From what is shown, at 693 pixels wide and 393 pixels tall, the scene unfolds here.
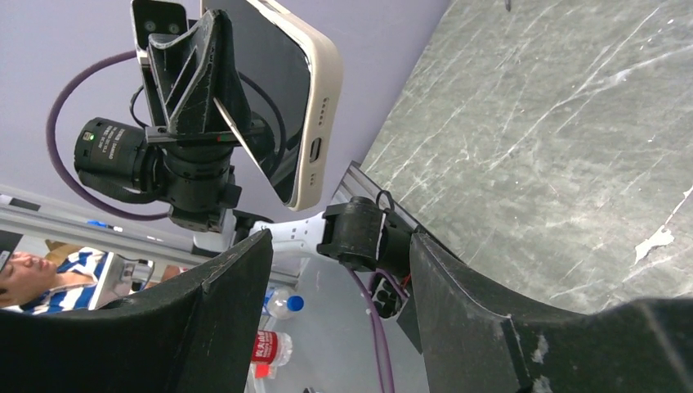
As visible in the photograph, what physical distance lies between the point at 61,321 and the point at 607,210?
0.404 meters

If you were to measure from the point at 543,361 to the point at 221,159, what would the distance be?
0.290 m

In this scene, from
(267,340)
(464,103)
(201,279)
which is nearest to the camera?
(201,279)

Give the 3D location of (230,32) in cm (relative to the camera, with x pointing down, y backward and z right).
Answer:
(-8.5, -18.4, -6.4)

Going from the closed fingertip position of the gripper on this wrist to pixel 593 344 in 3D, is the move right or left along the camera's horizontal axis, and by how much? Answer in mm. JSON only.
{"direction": "right", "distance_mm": 33}

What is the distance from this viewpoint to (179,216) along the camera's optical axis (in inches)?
13.86

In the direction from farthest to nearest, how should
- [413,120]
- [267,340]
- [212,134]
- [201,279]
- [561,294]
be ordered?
[267,340]
[413,120]
[561,294]
[212,134]
[201,279]

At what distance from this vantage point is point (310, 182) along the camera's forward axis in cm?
14.4

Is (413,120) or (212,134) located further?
(413,120)

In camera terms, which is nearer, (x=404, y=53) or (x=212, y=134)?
(x=212, y=134)

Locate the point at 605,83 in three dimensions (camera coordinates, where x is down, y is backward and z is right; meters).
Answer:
(-0.119, -0.376, 0.272)

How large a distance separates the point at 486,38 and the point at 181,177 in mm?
497

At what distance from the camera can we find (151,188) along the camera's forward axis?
0.311m

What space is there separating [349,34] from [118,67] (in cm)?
39.9

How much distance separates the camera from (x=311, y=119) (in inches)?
4.91

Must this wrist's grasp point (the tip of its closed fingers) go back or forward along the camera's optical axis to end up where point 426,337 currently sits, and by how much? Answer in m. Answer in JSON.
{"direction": "back", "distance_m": 0.039}

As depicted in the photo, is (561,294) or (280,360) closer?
(561,294)

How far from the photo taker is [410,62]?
28.31 inches

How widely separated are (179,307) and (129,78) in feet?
2.133

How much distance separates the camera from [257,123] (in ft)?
0.560

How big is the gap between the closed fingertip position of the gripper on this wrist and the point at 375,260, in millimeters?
307

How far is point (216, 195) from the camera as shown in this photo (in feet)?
1.102

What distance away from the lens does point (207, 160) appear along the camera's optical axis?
0.289 meters

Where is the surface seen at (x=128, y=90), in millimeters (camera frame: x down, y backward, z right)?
(-176, -593, -379)

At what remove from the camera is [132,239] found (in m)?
0.631

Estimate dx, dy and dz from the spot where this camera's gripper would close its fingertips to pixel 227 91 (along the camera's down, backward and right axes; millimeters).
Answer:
(-81, -62, -69)

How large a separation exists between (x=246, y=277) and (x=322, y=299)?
1.977 ft
